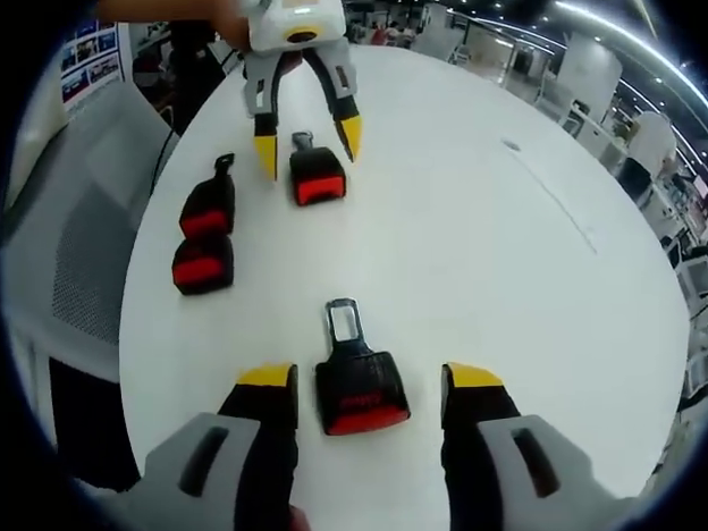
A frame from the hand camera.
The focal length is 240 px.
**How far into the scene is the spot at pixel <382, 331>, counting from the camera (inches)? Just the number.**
6.6

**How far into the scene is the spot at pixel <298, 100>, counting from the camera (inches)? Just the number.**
16.0

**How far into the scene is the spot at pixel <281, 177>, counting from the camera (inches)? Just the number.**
10.3

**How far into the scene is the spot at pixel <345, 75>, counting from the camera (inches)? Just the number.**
7.0

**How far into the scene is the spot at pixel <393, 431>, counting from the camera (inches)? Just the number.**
5.1

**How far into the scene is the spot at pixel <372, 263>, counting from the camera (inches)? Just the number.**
7.9

